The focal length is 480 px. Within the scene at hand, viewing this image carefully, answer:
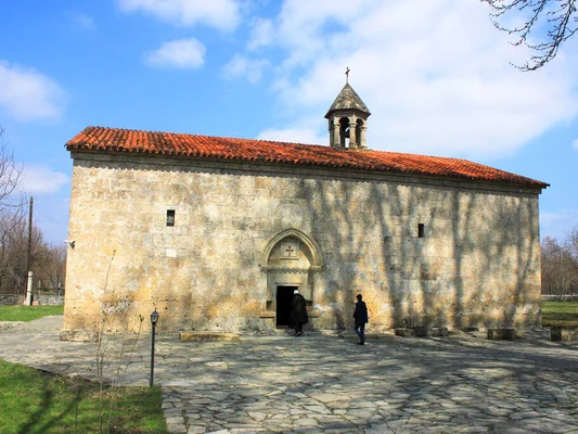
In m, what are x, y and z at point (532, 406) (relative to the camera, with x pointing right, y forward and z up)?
(3.20, 6.28, -2.48)

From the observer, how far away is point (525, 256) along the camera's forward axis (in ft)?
56.5

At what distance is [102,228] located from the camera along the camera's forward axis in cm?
1359

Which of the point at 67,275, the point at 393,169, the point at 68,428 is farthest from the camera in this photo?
the point at 393,169

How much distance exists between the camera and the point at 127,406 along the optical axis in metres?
6.08

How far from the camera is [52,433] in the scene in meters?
5.14

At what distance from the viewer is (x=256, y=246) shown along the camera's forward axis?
14552 mm

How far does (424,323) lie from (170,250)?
27.7ft

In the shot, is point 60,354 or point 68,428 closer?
point 68,428

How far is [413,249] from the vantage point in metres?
15.9

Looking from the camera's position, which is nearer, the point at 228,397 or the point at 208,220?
the point at 228,397

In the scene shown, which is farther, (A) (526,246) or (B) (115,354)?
(A) (526,246)

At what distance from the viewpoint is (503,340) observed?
14872 mm

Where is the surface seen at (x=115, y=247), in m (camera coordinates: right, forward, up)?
(-4.87, 13.61, -0.87)

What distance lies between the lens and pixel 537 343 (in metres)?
13.9

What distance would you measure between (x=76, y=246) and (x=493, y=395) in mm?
11026

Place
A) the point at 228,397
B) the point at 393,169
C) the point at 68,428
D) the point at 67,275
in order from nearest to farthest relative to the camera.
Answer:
the point at 68,428 → the point at 228,397 → the point at 67,275 → the point at 393,169

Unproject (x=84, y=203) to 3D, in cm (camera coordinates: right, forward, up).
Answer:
(-573, 1357, 38)

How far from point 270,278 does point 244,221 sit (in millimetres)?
1898

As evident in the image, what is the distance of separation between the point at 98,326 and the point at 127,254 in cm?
206

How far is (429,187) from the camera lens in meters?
16.4

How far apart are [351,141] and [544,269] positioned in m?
60.4

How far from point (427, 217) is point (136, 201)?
938 centimetres
